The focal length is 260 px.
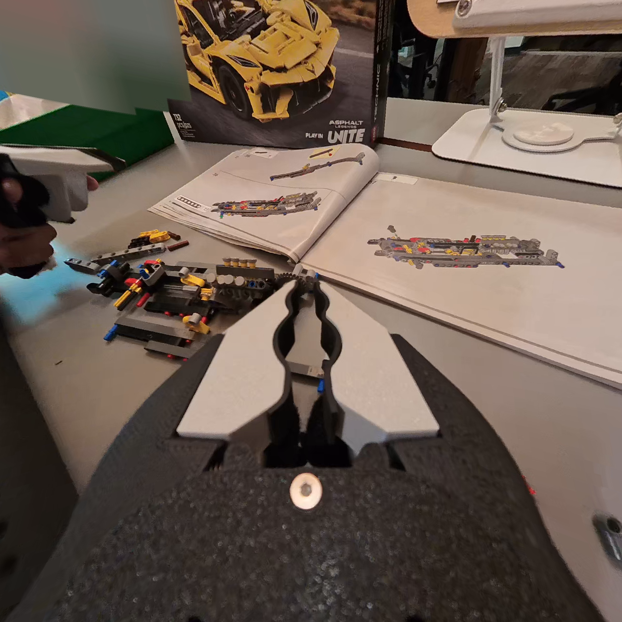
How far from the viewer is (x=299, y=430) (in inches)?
6.75

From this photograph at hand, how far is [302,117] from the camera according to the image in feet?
1.25

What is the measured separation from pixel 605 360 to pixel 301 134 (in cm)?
43.5

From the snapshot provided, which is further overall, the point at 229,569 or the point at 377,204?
the point at 377,204

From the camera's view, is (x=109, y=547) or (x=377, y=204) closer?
(x=109, y=547)

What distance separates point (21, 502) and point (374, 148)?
50.2 cm

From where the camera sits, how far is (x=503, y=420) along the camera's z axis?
159 millimetres

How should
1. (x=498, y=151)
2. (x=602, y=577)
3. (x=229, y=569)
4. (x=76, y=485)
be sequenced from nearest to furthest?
(x=229, y=569)
(x=602, y=577)
(x=76, y=485)
(x=498, y=151)

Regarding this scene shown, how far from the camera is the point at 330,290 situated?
0.12m

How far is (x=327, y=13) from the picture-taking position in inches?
11.35

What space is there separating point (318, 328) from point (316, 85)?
13.31 inches

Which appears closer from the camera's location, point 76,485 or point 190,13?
point 76,485

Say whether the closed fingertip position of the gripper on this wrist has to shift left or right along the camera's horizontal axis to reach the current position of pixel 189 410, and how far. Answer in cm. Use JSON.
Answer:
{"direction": "left", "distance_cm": 3.1}

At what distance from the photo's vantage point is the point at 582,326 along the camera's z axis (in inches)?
7.23

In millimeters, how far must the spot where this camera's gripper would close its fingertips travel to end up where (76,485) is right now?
199

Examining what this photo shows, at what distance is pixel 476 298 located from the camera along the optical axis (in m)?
0.21

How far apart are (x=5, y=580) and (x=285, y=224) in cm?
30.4

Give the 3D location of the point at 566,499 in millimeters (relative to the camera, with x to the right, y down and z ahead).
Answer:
(131, 97, 134)

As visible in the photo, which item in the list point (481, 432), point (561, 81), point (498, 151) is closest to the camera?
point (481, 432)

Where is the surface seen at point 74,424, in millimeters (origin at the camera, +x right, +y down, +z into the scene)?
(-177, 85, 195)

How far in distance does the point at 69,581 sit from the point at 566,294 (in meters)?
0.29

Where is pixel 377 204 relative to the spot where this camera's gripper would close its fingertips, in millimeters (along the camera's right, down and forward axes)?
(77, -106, 146)

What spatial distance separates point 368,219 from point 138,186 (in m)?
0.38

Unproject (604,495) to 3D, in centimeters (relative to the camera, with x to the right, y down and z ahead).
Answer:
(14.9, 9.4, 13.2)

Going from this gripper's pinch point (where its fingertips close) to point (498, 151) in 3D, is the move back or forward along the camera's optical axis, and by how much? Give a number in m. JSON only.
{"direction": "forward", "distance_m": 0.180}

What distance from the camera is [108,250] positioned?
12.90 inches

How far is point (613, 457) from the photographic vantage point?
141 millimetres
